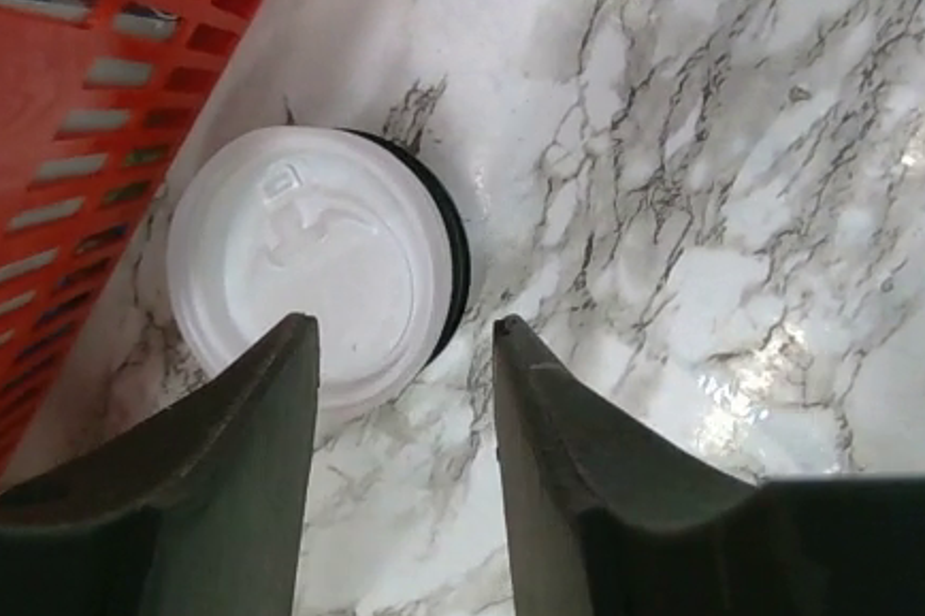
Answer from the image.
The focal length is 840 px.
1. If the white lid at x=301, y=218 is moved to line up with the still gripper, must that move be to the right?
a. Yes b. No
a
2. If the camera-carrying gripper advances 4.1cm, do the fingertips travel past the point even with the white lid at x=301, y=218?
a. No b. Yes
a
